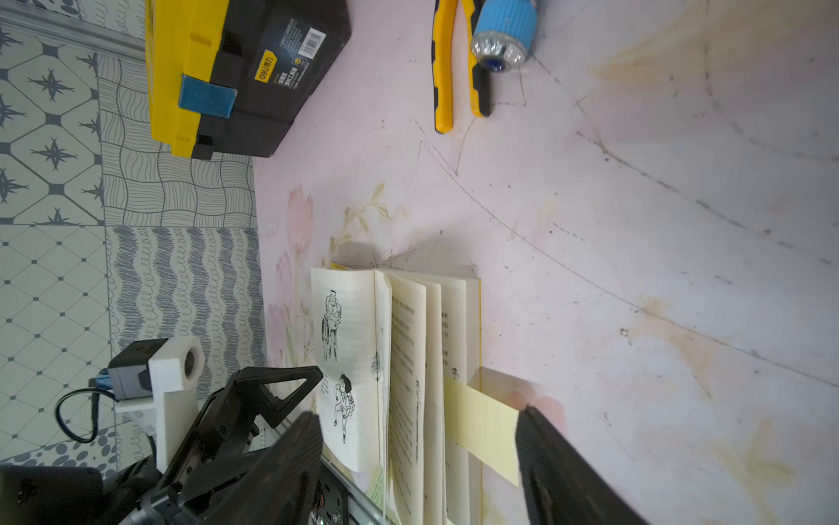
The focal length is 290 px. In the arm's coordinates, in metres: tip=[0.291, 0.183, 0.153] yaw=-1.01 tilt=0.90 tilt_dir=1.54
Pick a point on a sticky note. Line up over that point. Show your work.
Sticky note: pixel (485, 422)
Spot straight below the gripper: (574, 339)
Gap right in the image: about -0.058 m
Gap up in the image: about -0.068 m
Image right, in the arm's axes = (cos(yaw), sin(yaw)) = (cos(-1.01), sin(-1.01)) = (0.532, -0.847)
Image up, in the arm's axes = (-sin(yaw), cos(yaw)) = (0.847, 0.532)
Move = gap right * image right + gap up * image up = -0.058 * (0.532, -0.847) + (-0.068) * (0.847, 0.532) = (-0.088, 0.013) m
New position = tip + move = (0.291, 0.183) + (-0.088, 0.013) = (0.203, 0.196) m
Length of the move = sqrt((-0.088)^2 + 0.013^2) = 0.089 m
Already lined up (within 0.02 m)? 0.089 >= 0.02, so no
